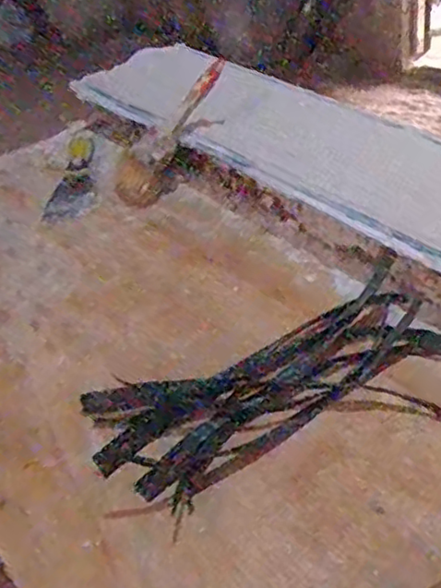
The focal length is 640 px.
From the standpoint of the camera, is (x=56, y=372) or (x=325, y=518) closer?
(x=325, y=518)

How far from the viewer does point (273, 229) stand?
2.297 ft

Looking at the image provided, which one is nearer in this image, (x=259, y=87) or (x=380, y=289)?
(x=380, y=289)

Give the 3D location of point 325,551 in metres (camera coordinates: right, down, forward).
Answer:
(0.071, 0.168, 0.443)

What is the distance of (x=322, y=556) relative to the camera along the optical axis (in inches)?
17.36

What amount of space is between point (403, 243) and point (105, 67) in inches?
22.32

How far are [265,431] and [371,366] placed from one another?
0.349 feet

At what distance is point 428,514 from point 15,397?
338 millimetres

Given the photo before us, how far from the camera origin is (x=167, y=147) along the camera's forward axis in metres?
0.769

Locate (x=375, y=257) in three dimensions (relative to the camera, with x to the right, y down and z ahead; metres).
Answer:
(0.152, -0.037, 0.620)

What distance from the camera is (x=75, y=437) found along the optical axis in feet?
1.744

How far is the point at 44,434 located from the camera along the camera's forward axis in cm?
53.8

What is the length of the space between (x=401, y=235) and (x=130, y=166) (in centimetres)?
33.9

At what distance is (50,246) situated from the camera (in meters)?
0.736

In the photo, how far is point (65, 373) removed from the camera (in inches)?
22.45

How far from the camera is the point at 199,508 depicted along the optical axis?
47.6 cm

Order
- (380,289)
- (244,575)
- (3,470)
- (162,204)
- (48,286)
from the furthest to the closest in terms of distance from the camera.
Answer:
(162,204) > (48,286) > (380,289) > (3,470) > (244,575)

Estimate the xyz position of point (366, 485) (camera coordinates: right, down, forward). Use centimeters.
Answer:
(10.7, 13.7, 47.5)

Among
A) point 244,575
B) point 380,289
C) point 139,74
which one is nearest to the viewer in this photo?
point 244,575

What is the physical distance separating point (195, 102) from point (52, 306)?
303 mm

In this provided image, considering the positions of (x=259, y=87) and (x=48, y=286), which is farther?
(x=259, y=87)

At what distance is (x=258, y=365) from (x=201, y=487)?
11.3 cm

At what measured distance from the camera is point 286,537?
452mm
